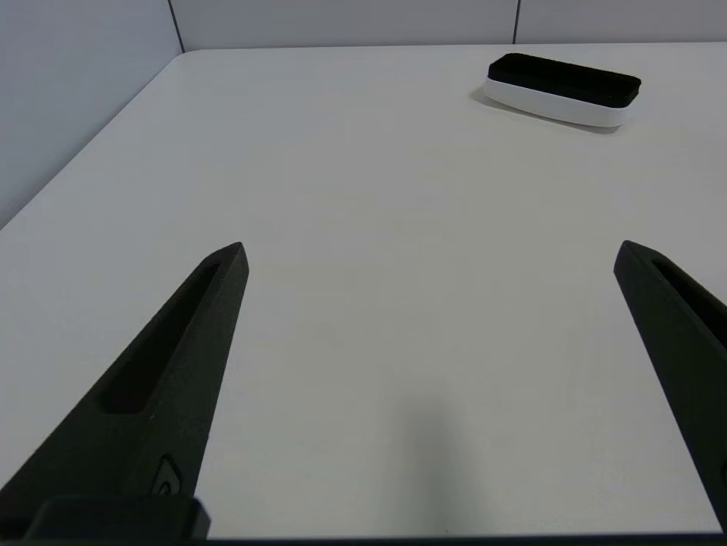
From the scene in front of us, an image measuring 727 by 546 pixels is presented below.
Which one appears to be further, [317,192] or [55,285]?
[317,192]

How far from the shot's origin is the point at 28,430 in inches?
8.51

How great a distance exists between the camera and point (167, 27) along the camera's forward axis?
57.5 cm

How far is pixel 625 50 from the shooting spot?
548 millimetres

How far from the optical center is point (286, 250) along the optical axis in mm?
298

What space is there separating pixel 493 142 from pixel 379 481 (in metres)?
0.292

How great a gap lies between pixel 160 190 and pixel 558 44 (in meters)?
0.487

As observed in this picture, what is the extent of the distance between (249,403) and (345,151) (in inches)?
9.22

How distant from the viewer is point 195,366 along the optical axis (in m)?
0.090

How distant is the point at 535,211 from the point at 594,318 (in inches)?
3.85

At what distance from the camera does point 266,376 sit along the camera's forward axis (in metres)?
0.228

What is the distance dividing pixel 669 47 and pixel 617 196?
0.368m

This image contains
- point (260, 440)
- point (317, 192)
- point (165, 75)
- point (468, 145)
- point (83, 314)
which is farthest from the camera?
point (165, 75)

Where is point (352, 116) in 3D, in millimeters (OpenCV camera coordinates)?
(-9, -140, 442)

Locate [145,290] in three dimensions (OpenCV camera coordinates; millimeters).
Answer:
(-120, 10, 280)

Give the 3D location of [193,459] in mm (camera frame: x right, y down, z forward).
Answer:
(-29, 32, 85)

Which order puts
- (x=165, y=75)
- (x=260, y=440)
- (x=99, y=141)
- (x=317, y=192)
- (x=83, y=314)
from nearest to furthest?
(x=260, y=440) < (x=83, y=314) < (x=317, y=192) < (x=99, y=141) < (x=165, y=75)

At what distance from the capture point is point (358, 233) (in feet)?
1.008

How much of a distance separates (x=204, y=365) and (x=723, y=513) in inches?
3.72

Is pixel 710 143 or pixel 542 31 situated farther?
pixel 542 31

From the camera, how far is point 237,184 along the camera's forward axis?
1.184 ft

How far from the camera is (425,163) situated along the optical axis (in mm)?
369

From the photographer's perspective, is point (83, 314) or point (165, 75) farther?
point (165, 75)
